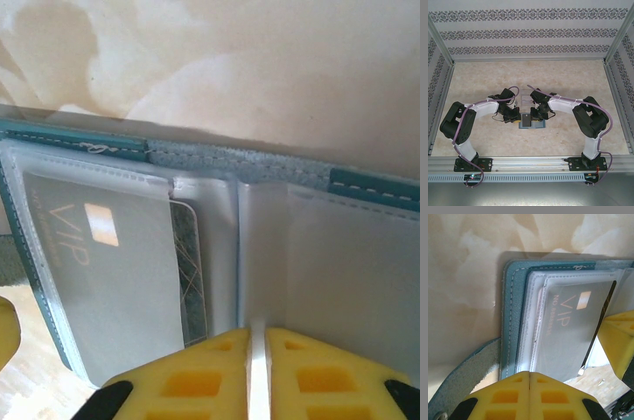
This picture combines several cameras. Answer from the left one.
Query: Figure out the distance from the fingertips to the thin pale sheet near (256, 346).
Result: The thin pale sheet near (256, 346) lies roughly 0.3cm from the fingertips.
